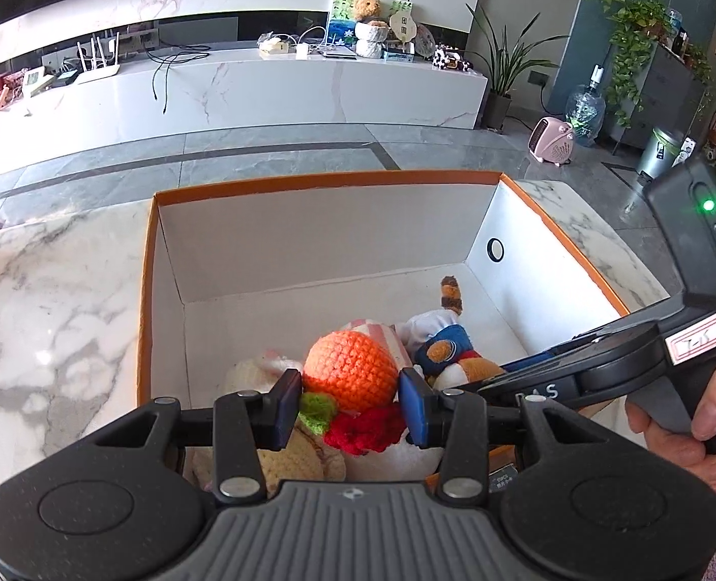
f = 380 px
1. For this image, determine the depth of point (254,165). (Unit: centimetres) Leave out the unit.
125.7
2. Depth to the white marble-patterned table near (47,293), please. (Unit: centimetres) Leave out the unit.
28.9
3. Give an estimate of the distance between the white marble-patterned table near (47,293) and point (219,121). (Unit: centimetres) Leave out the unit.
134.8
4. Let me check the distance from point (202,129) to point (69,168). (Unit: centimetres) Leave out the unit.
59.9
